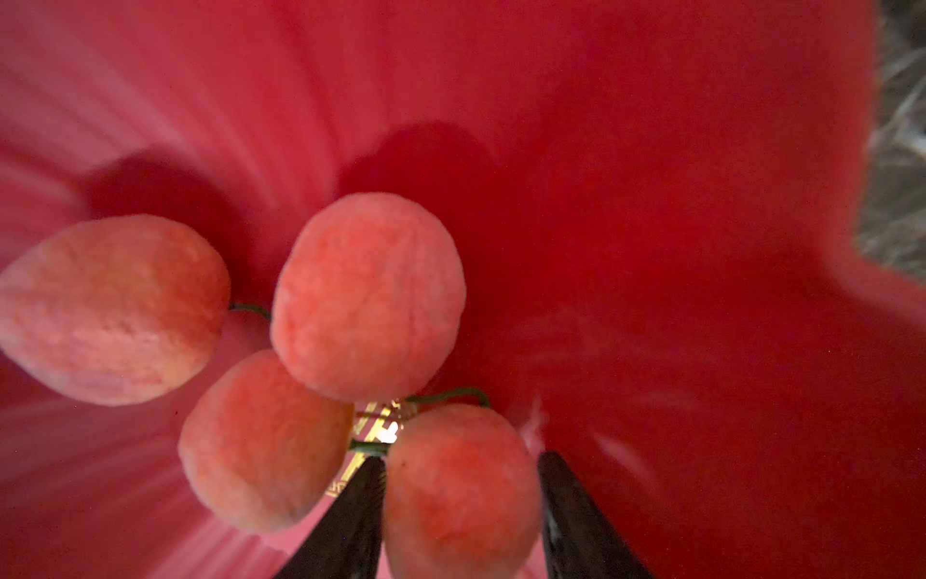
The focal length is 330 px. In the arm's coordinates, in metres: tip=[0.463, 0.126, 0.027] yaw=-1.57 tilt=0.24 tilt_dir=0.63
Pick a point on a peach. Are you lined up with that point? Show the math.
Peach: at (458, 501)
Where the gripper would land: (463, 473)
Gap right in the image ≈ 0.001 m
Gap up in the image ≈ 0.009 m (measured in the arm's xy plane; from this camera angle, the point appears below the landing spot)
Image right, in the arm's axes = (cos(yaw), sin(yaw)) = (cos(-1.57), sin(-1.57)) = (0.001, -1.000)
Image up, in the arm's axes = (-sin(yaw), cos(yaw)) = (1.000, 0.001)
Move = gap right × image right + gap up × image up = 0.001 × (0.001, -1.000) + 0.009 × (1.000, 0.001) = (0.009, -0.001) m
New position = tip + move = (0.463, 0.126) + (0.009, -0.001) = (0.472, 0.125) m
Distance to move = √(0.009² + (-0.001)²) = 0.009 m
Lined up (within 0.02 m)? 0.009 < 0.02, so yes
